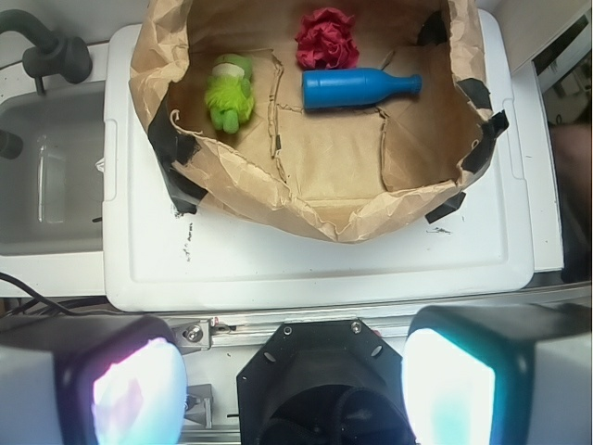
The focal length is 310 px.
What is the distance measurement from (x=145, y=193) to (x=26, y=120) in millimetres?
185

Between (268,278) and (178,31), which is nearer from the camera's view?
(178,31)

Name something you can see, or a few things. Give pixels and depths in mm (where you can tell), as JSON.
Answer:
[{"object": "blue bottle", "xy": [357, 87], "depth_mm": 271}, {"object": "brown paper bag", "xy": [315, 199]}, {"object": "red cloth ball", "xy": [326, 38], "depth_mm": 268}, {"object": "white counter", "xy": [315, 270], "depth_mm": 286}, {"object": "green animal", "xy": [230, 92], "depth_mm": 267}]

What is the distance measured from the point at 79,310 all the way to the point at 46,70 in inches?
10.02

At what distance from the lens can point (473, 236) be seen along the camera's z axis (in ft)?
0.936

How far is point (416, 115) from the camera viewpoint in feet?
0.942

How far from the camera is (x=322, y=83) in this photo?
0.270 meters

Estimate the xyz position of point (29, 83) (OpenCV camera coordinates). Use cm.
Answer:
(-29.4, -16.6, 32.4)

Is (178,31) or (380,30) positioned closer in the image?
(178,31)

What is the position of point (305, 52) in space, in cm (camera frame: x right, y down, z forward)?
(2.3, -16.9, 29.0)

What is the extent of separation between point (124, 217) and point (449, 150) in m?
0.309

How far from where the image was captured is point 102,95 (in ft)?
1.052

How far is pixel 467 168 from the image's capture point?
0.184m

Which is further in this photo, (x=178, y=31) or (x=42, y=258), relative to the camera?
(x=42, y=258)

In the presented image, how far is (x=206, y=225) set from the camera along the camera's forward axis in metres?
0.292

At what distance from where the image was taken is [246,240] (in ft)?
0.951

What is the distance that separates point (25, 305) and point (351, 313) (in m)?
0.341

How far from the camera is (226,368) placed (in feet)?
0.951
